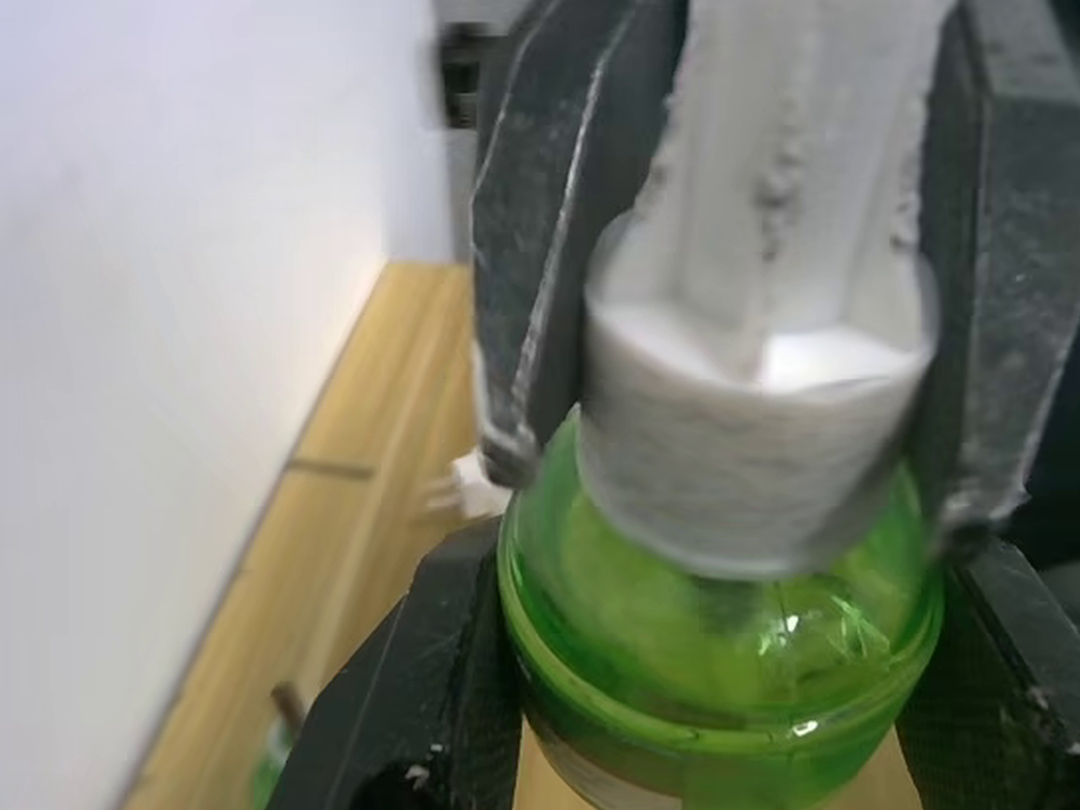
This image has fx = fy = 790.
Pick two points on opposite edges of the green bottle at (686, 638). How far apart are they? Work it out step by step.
Real span ≈ 3.7 cm
Endpoints: (503, 606), (920, 679)
Span in the image = √((920 - 503)² + (679 - 606)²) = 423 px
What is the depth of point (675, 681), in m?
0.06
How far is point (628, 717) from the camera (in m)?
0.06
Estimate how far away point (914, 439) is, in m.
0.06
